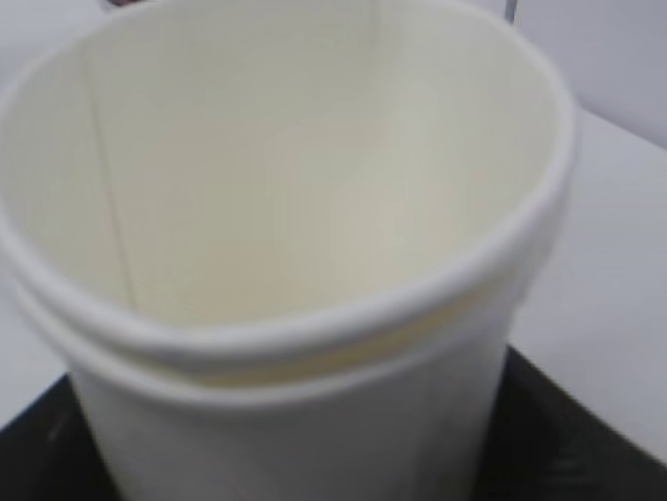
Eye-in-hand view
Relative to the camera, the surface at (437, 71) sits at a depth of 10.5 centimetres.
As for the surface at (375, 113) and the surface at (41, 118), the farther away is the surface at (375, 113).
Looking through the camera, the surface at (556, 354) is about 24.1 centimetres away.
